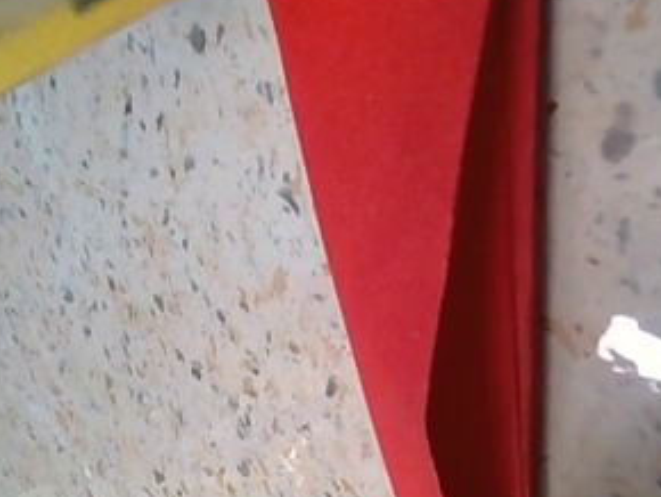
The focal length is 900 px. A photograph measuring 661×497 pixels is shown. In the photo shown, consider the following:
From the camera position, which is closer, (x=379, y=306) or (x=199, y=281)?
(x=379, y=306)

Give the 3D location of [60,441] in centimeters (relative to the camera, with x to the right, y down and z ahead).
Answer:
(-5.5, 4.0, 19.2)

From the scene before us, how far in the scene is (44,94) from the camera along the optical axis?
0.159 meters

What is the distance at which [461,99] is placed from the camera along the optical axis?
0.254 feet

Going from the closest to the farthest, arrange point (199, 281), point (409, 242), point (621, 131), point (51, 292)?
point (621, 131), point (409, 242), point (199, 281), point (51, 292)

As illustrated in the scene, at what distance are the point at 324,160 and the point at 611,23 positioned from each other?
3.7 cm

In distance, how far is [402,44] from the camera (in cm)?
8.2

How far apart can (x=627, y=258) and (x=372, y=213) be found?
30 mm

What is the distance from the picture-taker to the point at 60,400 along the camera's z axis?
18.6 centimetres

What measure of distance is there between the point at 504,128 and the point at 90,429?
127 millimetres

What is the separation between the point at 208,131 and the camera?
0.383ft

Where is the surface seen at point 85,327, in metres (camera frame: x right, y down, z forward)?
(-0.043, 0.014, 0.166)

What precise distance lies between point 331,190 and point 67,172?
0.076m

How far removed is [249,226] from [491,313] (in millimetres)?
43

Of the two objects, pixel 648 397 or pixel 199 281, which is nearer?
pixel 648 397

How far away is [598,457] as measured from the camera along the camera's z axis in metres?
0.073

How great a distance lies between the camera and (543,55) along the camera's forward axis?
7.1 cm

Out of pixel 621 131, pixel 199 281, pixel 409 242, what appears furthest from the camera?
pixel 199 281

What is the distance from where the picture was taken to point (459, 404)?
83mm

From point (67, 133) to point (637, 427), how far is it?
11.2cm

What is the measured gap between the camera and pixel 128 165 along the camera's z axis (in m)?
0.138

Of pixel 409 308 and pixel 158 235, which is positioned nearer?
pixel 409 308

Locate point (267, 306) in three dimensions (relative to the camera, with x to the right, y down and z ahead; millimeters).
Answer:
(-8, 7, 114)
